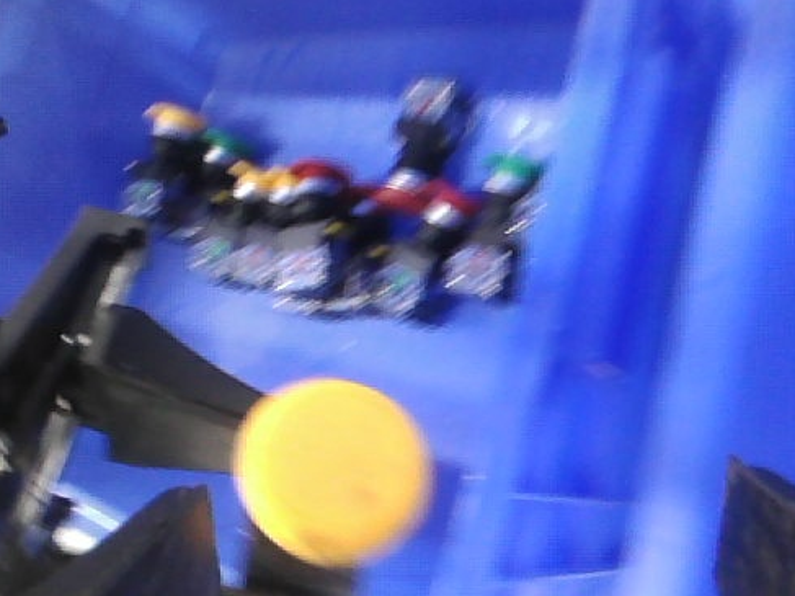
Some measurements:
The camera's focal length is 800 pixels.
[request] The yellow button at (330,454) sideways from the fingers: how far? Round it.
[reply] 0.03 meters to the left.
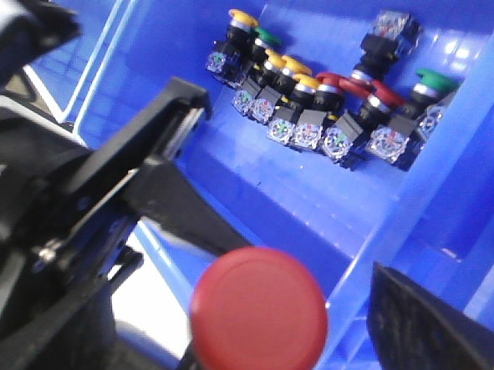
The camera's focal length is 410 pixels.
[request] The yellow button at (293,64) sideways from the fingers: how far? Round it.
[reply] 0.06 meters to the right.
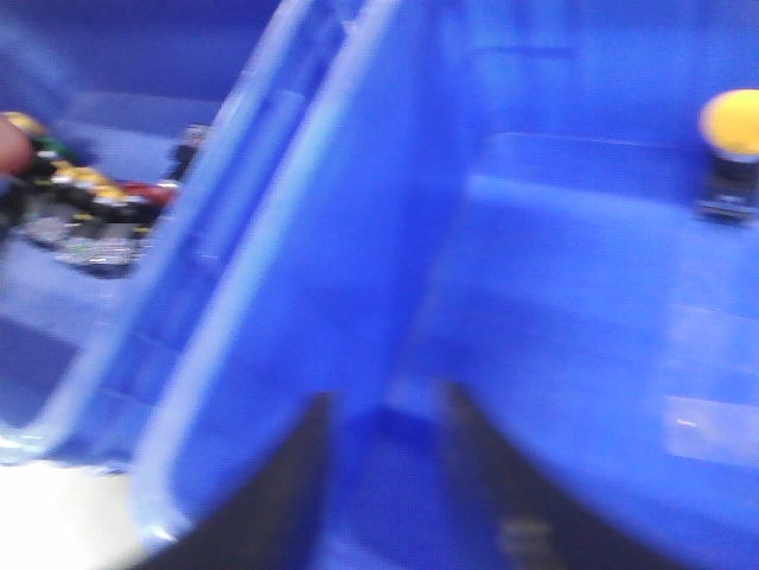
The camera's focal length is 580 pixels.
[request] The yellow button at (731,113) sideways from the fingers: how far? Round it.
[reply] 0.17 meters to the right.
